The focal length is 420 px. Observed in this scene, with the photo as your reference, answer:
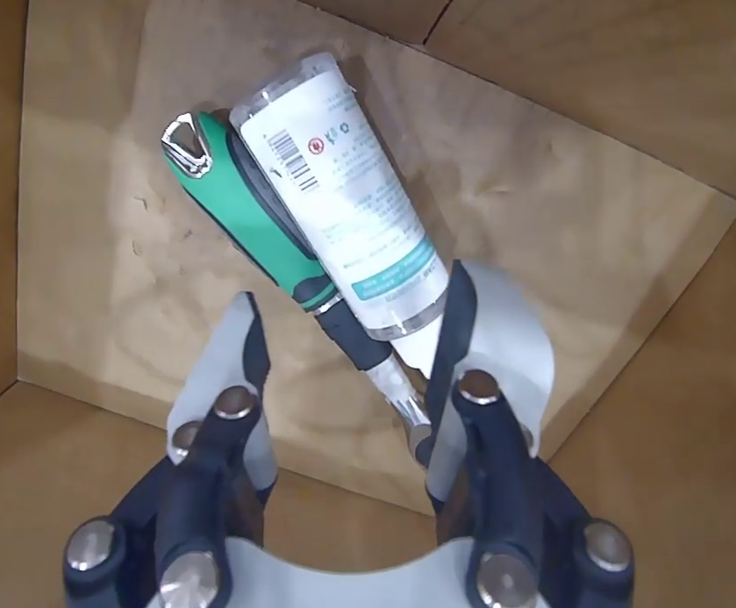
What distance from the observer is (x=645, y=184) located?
168 mm

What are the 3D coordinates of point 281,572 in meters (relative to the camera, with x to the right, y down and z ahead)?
(-0.014, 0.043, 0.070)

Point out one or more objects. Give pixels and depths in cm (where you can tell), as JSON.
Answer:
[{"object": "clear white-labelled bottle", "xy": [337, 198]}, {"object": "box floor", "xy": [101, 305], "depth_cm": 20.8}]

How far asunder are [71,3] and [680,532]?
0.982 feet

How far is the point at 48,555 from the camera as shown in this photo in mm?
176

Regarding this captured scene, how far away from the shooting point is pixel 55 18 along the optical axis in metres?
0.150

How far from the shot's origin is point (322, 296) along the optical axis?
16.9 centimetres

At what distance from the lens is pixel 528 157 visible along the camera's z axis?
0.167m

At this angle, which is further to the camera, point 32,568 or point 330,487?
point 330,487

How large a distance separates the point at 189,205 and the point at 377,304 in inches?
3.85

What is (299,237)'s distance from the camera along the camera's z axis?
157 millimetres

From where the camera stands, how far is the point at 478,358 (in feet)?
0.299

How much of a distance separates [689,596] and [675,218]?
13.9 centimetres

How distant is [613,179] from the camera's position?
16.8 cm

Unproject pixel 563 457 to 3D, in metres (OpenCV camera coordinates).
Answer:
(0.103, 0.083, 0.230)

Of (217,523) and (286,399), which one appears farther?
(286,399)

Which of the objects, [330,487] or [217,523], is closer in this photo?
[217,523]

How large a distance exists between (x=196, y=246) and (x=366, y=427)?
5.03 inches
